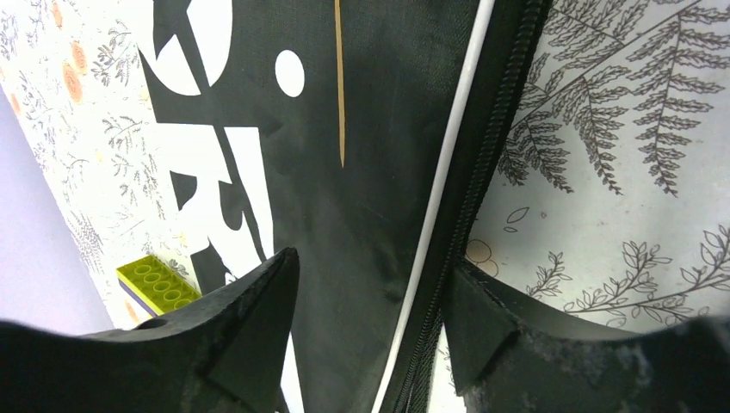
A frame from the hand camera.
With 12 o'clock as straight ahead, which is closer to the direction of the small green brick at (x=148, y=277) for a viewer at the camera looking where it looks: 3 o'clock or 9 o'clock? 9 o'clock
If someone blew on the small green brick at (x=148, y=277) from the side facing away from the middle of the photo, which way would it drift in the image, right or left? right
